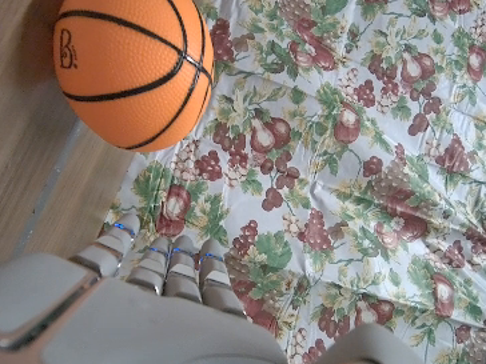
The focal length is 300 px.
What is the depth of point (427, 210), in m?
0.66
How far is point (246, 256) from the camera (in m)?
0.56
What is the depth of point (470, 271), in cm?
68.4
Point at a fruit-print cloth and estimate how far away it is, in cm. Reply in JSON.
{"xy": [339, 171], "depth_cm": 64.0}
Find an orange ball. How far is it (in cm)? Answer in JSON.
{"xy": [132, 40], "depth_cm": 17.2}
